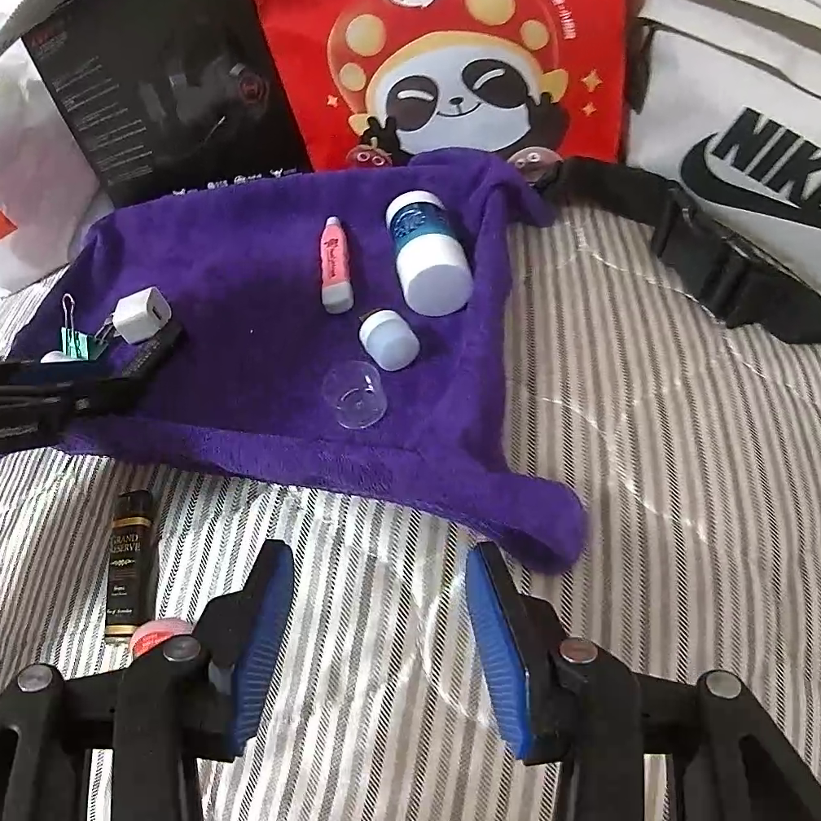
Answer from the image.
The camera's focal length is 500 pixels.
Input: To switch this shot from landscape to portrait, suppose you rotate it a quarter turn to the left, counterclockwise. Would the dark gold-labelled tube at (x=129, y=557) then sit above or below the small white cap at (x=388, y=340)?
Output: Below
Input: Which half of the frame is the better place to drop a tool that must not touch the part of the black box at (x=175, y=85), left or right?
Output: Right
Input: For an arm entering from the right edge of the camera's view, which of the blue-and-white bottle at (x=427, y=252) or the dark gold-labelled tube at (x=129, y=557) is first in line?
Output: The blue-and-white bottle
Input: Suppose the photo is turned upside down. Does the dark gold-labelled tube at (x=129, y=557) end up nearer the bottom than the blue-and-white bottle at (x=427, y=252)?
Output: No
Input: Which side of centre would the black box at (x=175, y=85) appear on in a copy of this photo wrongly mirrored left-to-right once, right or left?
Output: Right
